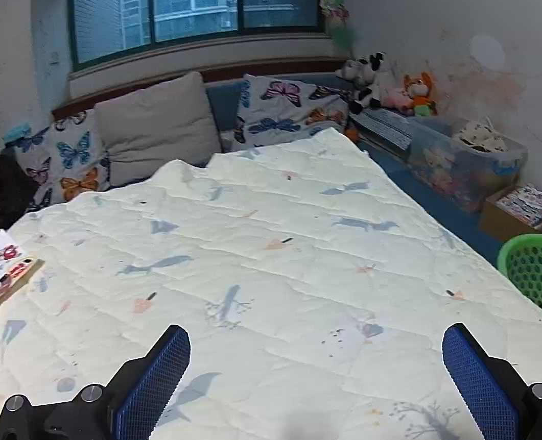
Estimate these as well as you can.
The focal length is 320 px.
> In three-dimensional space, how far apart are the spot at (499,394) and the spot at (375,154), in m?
1.527 m
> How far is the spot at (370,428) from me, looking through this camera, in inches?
7.4 in
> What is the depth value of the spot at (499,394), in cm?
5.6 cm
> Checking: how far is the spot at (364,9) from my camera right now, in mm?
1650 mm
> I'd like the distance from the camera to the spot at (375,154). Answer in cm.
146.7 cm
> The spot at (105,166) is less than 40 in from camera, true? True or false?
false
